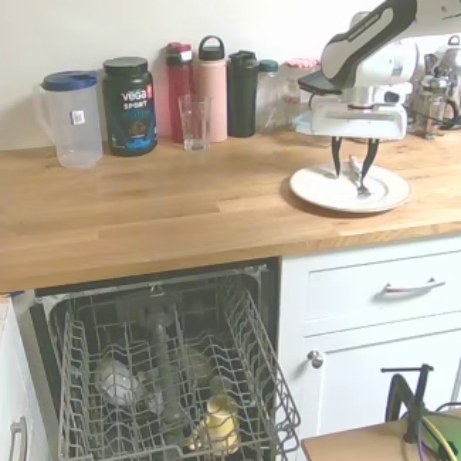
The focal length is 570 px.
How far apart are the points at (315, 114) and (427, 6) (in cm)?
38.4
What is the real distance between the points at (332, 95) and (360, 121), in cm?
8.0
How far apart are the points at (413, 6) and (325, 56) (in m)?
0.21
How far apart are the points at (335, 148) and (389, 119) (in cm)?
12.4
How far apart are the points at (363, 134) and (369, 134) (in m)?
0.01
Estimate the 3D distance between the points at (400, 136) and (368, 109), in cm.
9.3
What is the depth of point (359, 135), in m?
1.20
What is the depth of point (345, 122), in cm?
119.3
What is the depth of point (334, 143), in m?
1.22
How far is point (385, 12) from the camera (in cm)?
89.0
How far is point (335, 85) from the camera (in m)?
1.04
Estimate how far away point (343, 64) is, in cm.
99.5
